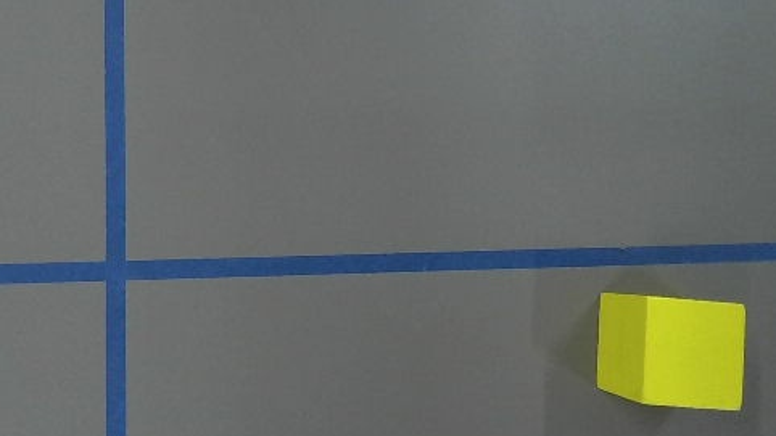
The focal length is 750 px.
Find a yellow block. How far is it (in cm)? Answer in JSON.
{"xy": [672, 351], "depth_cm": 35.2}
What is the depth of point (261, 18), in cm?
39.8
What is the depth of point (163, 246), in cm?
38.4
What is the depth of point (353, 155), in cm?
39.6
